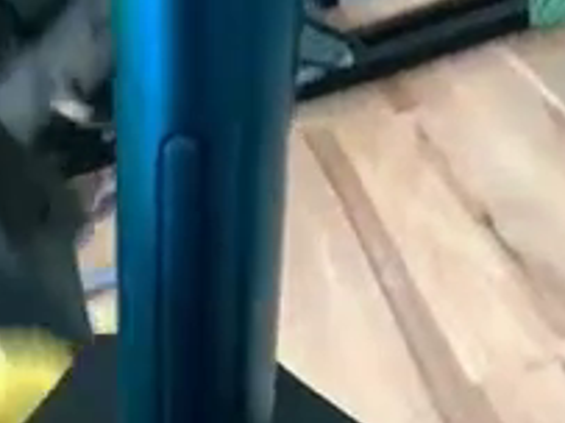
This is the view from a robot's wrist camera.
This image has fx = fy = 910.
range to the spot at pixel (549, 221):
522 mm.
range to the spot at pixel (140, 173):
53 mm.
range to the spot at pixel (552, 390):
417 mm.
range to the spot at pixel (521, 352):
442 mm.
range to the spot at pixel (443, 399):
427 mm.
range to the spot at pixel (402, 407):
429 mm.
